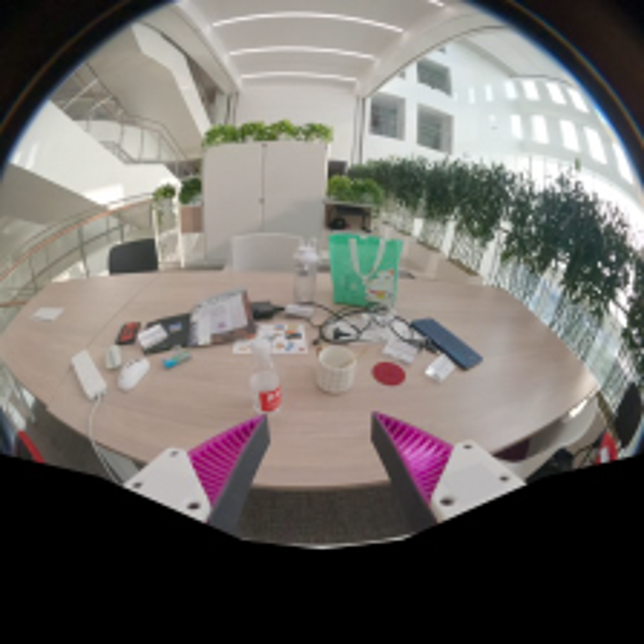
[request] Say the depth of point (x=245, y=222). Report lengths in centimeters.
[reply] 289.9
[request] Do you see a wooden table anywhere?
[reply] yep
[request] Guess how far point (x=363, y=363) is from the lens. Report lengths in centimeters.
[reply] 63.0
